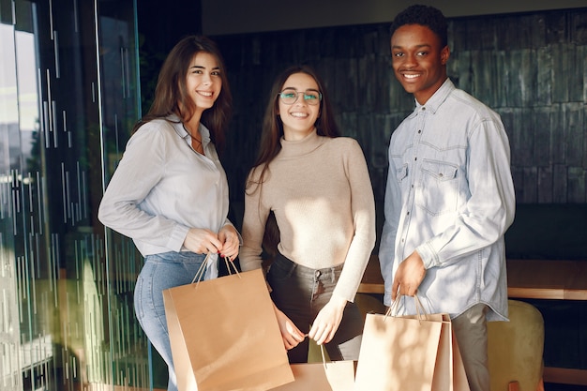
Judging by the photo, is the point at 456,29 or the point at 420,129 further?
the point at 456,29

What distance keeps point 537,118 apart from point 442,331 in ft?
10.3

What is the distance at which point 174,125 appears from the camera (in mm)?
2014

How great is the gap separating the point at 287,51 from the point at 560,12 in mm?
1884

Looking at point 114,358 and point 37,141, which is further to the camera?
point 114,358

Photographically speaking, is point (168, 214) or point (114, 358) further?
point (114, 358)

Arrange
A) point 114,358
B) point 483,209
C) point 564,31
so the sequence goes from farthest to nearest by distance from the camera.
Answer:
point 564,31 > point 114,358 > point 483,209

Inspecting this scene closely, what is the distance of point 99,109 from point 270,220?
0.74 m

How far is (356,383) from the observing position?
194 centimetres

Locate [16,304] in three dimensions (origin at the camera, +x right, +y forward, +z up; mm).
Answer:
(-853, 2115, -335)

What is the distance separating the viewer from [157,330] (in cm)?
196

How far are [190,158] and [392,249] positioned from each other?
0.70 metres

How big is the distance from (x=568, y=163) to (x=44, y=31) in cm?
354

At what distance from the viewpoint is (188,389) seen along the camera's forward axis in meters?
1.86

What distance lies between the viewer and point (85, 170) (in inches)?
93.3

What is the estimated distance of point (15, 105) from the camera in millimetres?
2098

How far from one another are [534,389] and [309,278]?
131cm

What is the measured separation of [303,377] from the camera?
2057 millimetres

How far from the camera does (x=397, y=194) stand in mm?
2186

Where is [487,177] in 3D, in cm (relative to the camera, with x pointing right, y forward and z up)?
(52, 184, 5)

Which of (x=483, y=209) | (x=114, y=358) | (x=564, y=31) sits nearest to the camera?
(x=483, y=209)

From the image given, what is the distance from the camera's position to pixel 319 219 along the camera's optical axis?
2.13m

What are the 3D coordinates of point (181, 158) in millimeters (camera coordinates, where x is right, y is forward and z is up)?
(-324, 1985, 106)
